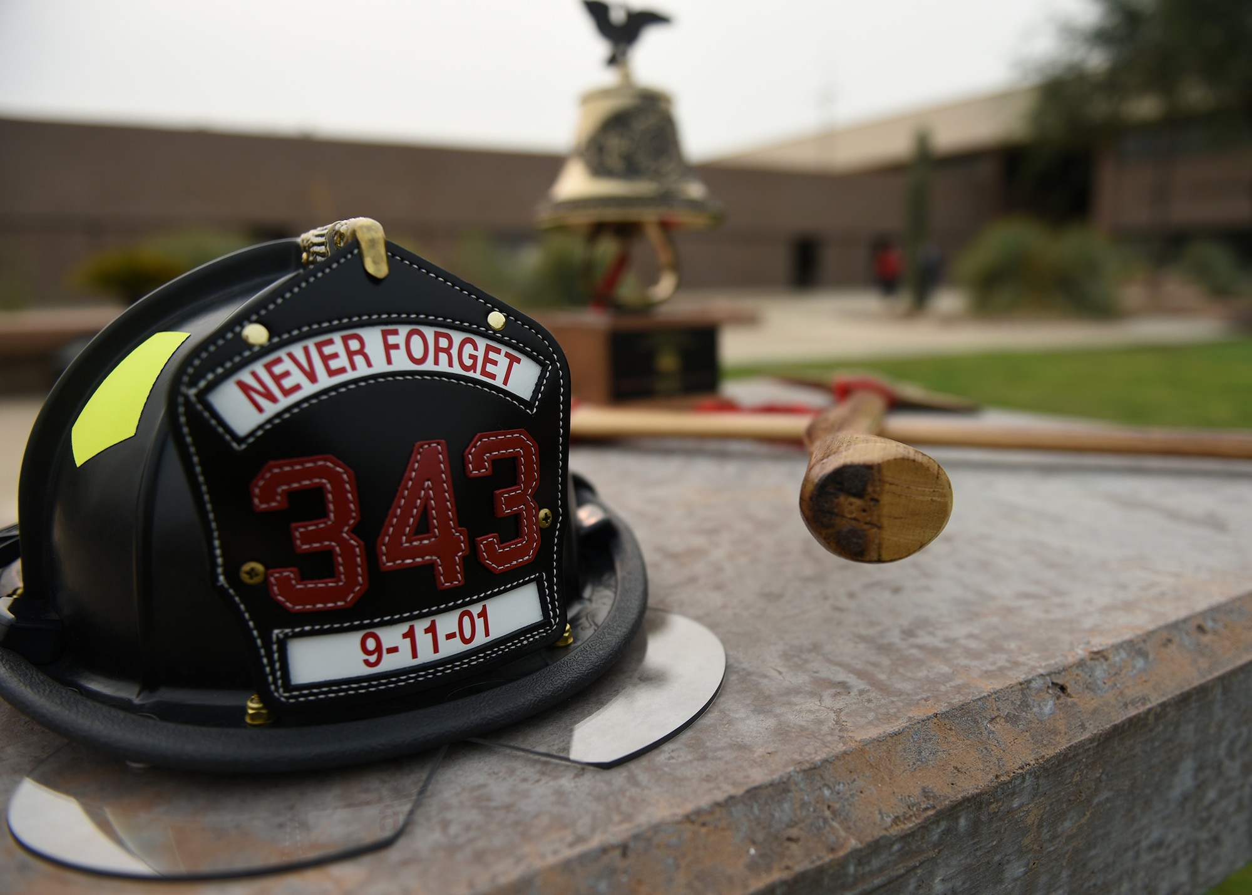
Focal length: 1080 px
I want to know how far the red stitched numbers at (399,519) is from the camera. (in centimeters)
35.0 cm
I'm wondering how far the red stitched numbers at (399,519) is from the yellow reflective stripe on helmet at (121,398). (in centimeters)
11.1 cm
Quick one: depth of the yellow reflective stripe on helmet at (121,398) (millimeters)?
372 mm
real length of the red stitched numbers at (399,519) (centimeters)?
9.2 cm
